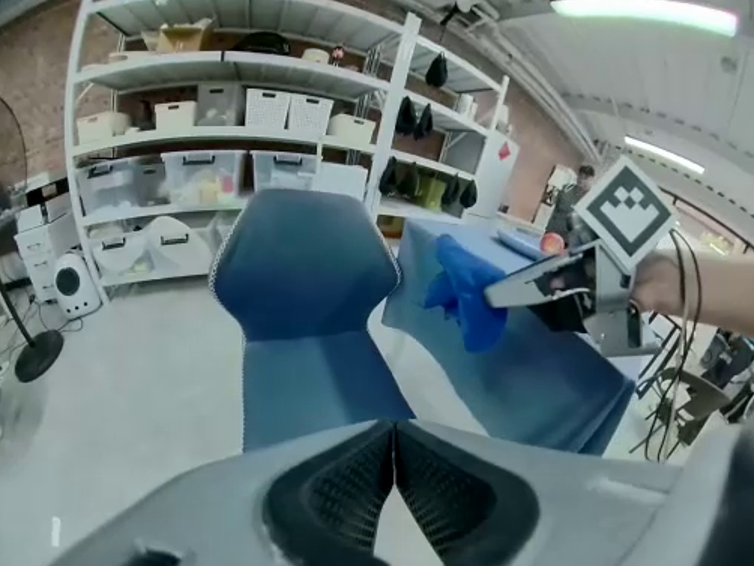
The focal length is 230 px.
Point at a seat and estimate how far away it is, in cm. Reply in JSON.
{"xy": [304, 267], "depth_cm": 55.2}
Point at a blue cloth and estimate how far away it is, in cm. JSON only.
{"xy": [457, 290], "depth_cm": 25.6}
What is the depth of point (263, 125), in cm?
100.6
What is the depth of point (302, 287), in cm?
57.0
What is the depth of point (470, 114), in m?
1.605
